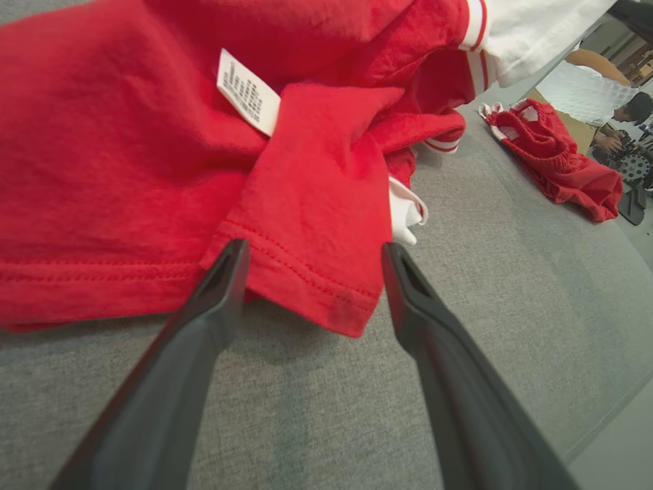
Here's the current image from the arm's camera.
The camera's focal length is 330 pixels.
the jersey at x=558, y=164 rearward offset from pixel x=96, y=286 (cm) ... 22
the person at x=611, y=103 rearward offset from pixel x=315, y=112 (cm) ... 100
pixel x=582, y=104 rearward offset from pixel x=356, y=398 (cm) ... 105
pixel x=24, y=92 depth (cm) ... 9
